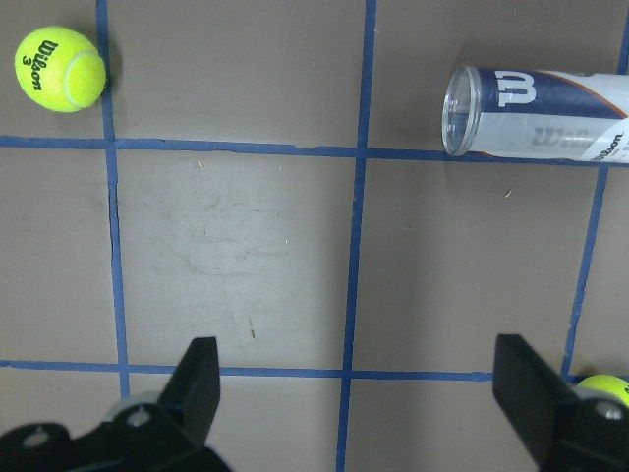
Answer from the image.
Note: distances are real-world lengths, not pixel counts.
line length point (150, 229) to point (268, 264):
0.121 meters
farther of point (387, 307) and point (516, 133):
Point (387, 307)
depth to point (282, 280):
0.472 meters
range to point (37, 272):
0.464 meters
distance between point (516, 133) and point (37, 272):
0.470 meters
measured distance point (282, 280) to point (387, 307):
0.113 meters
